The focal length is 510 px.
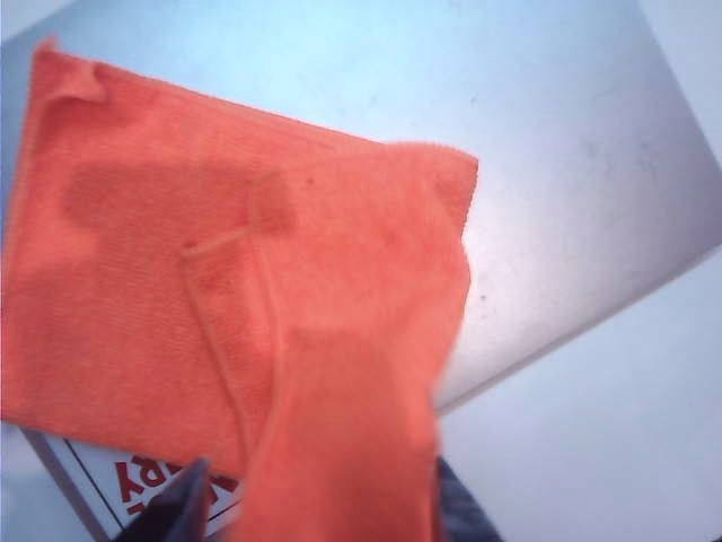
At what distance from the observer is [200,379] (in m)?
0.212

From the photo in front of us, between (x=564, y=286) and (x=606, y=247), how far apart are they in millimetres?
25

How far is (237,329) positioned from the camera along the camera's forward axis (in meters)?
0.211

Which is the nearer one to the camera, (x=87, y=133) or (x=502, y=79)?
(x=87, y=133)

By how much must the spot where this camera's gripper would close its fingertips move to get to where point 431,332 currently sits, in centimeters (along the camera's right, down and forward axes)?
(3.4, -1.4, 11.0)

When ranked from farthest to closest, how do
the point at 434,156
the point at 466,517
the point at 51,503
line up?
the point at 51,503 > the point at 434,156 > the point at 466,517

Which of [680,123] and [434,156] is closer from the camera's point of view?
[434,156]

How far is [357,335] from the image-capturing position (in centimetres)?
20.1

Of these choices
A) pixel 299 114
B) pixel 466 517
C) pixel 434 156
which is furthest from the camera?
pixel 299 114

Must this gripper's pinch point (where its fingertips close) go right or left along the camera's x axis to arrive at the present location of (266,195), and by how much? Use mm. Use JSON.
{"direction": "left", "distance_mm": 32}

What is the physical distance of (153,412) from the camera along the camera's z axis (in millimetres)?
212

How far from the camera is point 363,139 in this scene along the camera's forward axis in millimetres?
216

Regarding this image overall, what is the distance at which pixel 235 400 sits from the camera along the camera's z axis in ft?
0.697

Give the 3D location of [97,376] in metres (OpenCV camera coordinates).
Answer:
(-0.110, 0.042, 0.208)

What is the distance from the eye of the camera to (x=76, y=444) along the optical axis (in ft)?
0.727

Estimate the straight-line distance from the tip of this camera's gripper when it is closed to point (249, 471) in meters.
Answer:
0.122

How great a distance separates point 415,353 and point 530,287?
0.065 meters

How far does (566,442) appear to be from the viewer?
0.253 meters

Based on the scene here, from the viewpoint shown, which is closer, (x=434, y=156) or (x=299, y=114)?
(x=434, y=156)

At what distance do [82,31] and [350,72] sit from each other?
0.362 feet

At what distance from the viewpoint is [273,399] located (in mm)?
208

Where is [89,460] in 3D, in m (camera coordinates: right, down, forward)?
(-0.121, 0.081, 0.223)

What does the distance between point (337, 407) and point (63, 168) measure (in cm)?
14.1

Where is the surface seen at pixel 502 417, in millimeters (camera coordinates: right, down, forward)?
(64, 71, 250)

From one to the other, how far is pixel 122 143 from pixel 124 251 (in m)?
0.042

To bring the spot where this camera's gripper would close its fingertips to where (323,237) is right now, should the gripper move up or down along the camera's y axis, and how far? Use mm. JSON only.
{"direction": "up", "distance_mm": 52}

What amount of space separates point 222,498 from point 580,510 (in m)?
0.172
